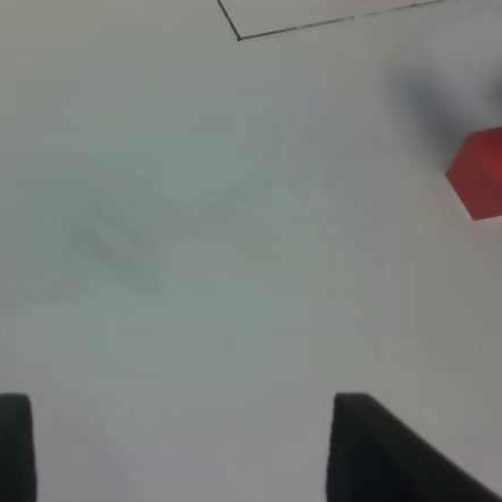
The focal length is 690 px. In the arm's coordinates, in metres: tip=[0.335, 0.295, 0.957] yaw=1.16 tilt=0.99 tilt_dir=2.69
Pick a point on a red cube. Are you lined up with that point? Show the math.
Red cube: pixel (494, 169)
Where the gripper would land if lowered vertically: below the picture
Offset right in the picture ≈ 0.203 m
Offset up in the picture ≈ 0.219 m
Picture right, in the arm's axes = (cos(yaw), sin(yaw)) = (cos(1.16), sin(1.16)) = (0.399, 0.917)
Picture up, in the arm's axes = (-sin(yaw), cos(yaw)) = (-0.917, 0.399)
Move = offset right * picture right + offset up * picture up = 0.203 * (0.399, 0.917) + 0.219 * (-0.917, 0.399) = (-0.120, 0.274) m
New position = tip + move = (0.335, 0.295) + (-0.120, 0.274) = (0.215, 0.569) m
Length of the move = sqrt((-0.120)^2 + 0.274^2) = 0.299 m
Lined up (within 0.02 m)? 0.299 >= 0.02, so no
